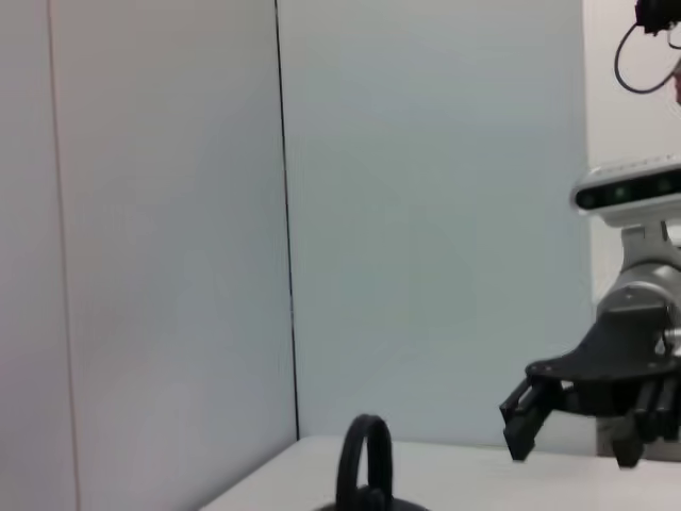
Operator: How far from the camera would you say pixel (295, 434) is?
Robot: It's roughly 892 mm from the lens.
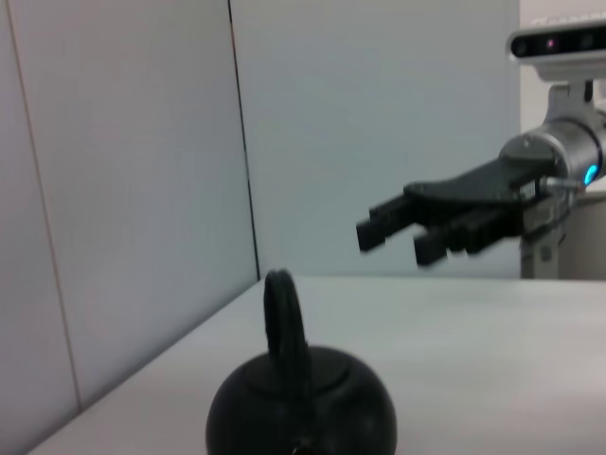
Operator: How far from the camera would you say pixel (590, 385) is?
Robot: It's roughly 518 mm from the lens.
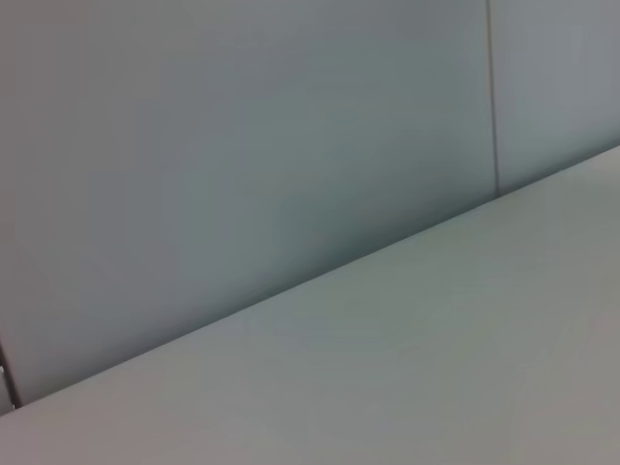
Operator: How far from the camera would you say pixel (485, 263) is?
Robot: It's roughly 448 mm from the lens.
